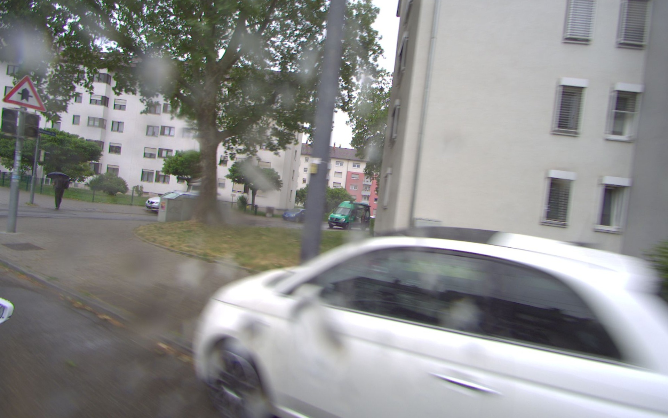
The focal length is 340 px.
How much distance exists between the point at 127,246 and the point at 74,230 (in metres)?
3.02

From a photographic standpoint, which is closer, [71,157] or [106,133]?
[71,157]

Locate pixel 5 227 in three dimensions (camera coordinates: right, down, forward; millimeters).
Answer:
(-8542, 235, 8885)

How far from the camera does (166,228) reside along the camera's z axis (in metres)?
11.9

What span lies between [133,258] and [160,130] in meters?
42.6

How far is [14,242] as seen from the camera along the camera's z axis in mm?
7500

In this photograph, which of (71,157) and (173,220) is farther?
(71,157)

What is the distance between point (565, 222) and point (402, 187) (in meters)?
4.99

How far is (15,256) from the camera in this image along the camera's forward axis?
20.4ft

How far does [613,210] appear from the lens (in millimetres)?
10382

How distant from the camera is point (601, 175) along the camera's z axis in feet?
33.5

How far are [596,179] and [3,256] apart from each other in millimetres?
14475

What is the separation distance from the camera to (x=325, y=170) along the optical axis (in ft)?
22.9

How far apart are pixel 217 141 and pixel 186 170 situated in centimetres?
1790

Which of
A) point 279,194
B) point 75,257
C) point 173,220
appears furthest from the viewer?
point 279,194

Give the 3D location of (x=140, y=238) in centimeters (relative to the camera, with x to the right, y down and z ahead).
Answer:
(-553, 55, 974)

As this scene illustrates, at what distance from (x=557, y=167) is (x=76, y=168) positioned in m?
31.8

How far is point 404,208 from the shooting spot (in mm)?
10576

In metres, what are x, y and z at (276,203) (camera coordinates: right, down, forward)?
(-7.41, -1.78, 43.18)

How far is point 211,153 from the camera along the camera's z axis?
13.2 metres

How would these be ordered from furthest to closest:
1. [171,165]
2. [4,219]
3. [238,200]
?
[238,200]
[171,165]
[4,219]

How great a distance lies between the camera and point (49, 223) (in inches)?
448

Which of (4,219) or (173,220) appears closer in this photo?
(4,219)
